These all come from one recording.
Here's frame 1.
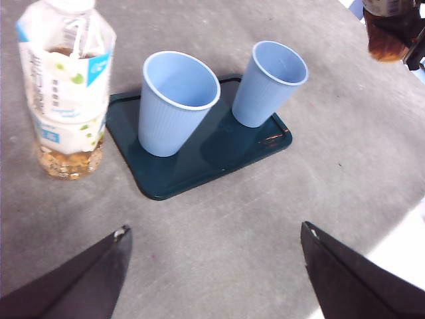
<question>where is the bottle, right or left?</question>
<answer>left</answer>
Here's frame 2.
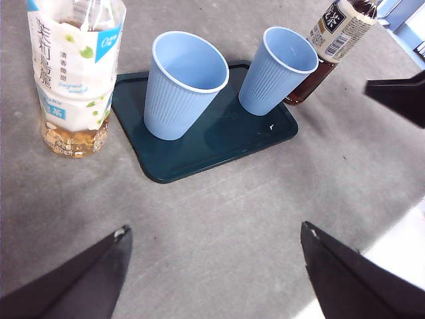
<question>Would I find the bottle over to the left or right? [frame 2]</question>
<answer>right</answer>
